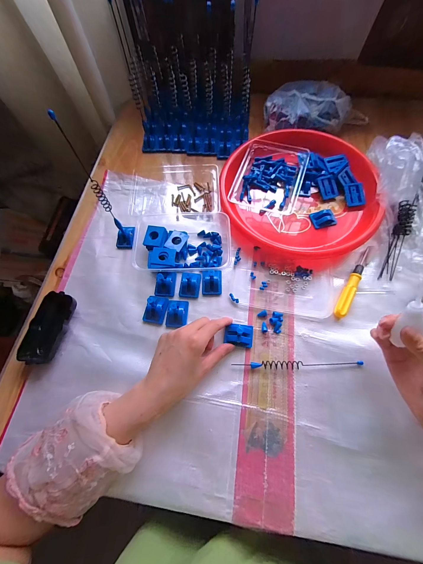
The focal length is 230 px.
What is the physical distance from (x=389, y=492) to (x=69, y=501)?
378 millimetres

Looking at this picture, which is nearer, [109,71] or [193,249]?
[193,249]

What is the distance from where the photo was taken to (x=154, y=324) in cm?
37.7

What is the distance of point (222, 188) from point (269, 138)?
0.165 metres

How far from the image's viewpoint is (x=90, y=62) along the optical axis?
0.490m

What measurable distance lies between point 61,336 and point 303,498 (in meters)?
0.401

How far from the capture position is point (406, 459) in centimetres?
29.9

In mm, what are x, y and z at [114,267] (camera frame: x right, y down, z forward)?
(-178, -27, 419)

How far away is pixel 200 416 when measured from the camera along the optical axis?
1.056 feet

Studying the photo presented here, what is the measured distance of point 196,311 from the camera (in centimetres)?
38.5

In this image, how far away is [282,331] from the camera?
0.365m

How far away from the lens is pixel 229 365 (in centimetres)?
34.9

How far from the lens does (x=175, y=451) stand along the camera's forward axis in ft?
1.006

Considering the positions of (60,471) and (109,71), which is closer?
(60,471)

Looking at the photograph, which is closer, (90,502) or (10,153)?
(90,502)

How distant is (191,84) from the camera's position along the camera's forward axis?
0.473m

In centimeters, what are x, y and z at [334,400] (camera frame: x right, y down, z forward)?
(17.8, 17.2, 33.1)

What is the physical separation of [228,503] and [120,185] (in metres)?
0.571

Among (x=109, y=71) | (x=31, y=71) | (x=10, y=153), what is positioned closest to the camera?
(x=109, y=71)

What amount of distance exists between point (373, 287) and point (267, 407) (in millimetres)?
265

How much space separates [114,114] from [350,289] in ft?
2.233

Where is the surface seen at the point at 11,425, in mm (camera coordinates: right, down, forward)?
(-287, 205, 328)

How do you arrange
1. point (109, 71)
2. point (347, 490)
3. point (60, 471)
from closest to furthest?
point (60, 471)
point (347, 490)
point (109, 71)
